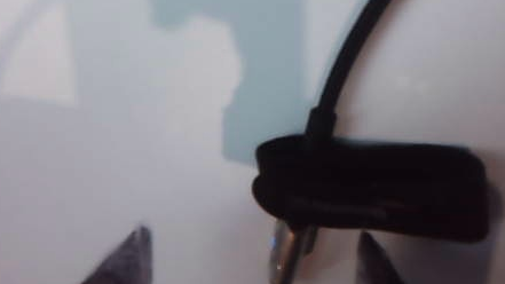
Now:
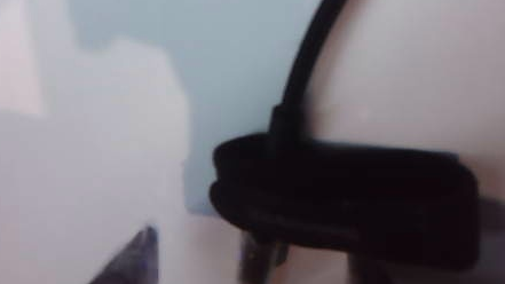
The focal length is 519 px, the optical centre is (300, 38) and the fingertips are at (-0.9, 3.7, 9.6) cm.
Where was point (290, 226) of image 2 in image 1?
[326, 209]
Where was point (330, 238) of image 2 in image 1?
[359, 219]
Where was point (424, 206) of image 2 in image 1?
[438, 189]
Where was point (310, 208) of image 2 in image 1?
[340, 195]
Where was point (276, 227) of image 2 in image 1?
[312, 211]
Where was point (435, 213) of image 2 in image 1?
[447, 194]
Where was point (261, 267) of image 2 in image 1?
[293, 253]
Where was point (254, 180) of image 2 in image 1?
[292, 170]
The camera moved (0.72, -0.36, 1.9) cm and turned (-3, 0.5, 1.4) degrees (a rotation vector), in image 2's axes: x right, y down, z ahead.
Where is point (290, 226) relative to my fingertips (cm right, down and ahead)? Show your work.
Match in image 1: (326, 209)
Lens distortion: small
Without the rotation = (326, 209) rotated by (3, -0.5, -1.4) degrees = (325, 179)
Parallax in y = 179 - 226 = -47 px
Pixels from centre = 179 - 38 = 141 px
Depth = (focal length * move down - pixels from centre * move ahead) / parallax = (519 * (-0.36) - 141 * 1.9) / (-47) = (-186.84 - 267.9) / (-47) = -454.74 / (-47) = 9.7 cm
Right of the camera = (x - centre x) * depth / focal length = (290 - 300) * 9.7 / 519 = -0.2 cm
Down from the camera = (y - centre y) * depth / focal length = (226 - 38) * 9.7 / 519 = 3.5 cm
Offset = (right, down, depth) - fingertips = (-0.2, 3.5, 9.7) - (-0.9, 3.7, 9.6) = (0.7, -0.2, 0.1) cm
Would closing now pinch that exact spot? yes
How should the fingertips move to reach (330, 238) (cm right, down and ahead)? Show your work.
Match in image 1: (359, 219)
Lens distortion: small
Without the rotation = (359, 219) rotated by (3, -0.5, -1.4) degrees = (357, 187)
Parallax in y = 187 - 238 = -51 px
Pixels from centre = 187 - 38 = 149 px
Depth = (focal length * move down - pixels from centre * move ahead) / parallax = (519 * (-0.36) - 149 * 1.9) / (-51) = (-186.84 - 283.1) / (-51) = -469.94 / (-51) = 9.2 cm
Right of the camera = (x - centre x) * depth / focal length = (330 - 300) * 9.2 / 519 = 0.5 cm
Down from the camera = (y - centre y) * depth / focal length = (238 - 38) * 9.2 / 519 = 3.5 cm
Offset = (right, down, depth) - fingertips = (0.5, 3.5, 9.2) - (-0.9, 3.7, 9.6) = (1.4, -0.2, -0.4) cm
Would closing now pinch that exact spot? yes
